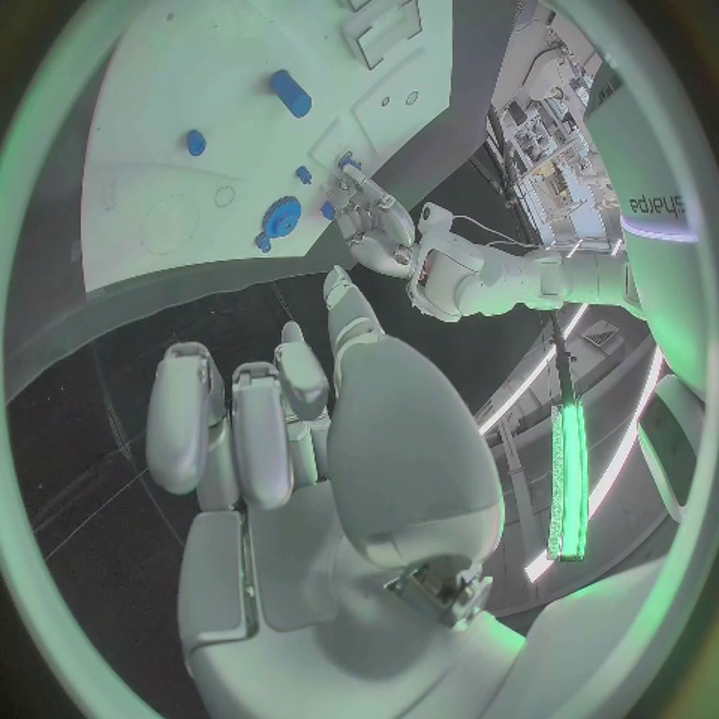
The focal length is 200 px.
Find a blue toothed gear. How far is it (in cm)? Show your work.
Location: (283, 216)
Opposite edges: (266, 233), (298, 201)
Apparent size = √((298 - 266)² + (233 - 201)²) = 45 px
Physical size ≈ 5.8 cm
Distance from the camera = focal length × physical size / apparent size = 200 × 5.8 / 45 = 25.8 cm
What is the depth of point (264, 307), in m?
0.88
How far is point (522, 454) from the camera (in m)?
2.05
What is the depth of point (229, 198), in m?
0.17
